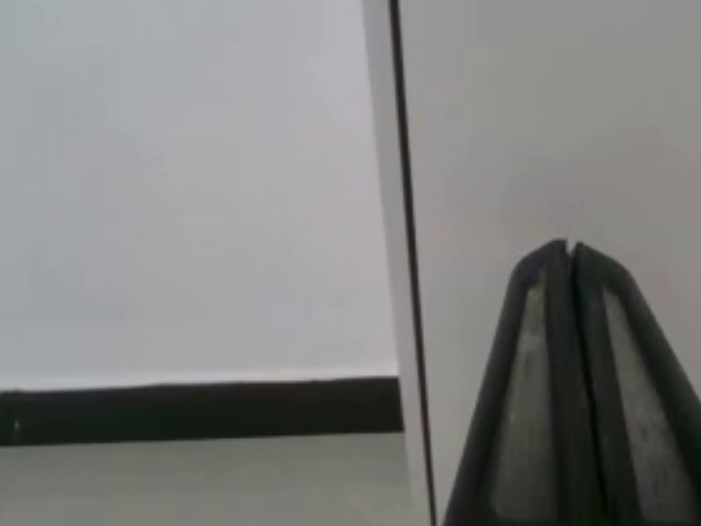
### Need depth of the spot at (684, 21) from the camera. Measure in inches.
10.6 in.

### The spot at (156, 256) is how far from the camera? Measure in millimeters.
710 mm.

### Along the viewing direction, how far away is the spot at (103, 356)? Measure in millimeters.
780 mm.

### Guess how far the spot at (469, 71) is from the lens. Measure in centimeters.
28.4 cm.

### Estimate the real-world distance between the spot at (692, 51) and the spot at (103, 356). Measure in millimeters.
626 mm.

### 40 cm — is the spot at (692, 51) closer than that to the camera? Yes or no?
Yes.

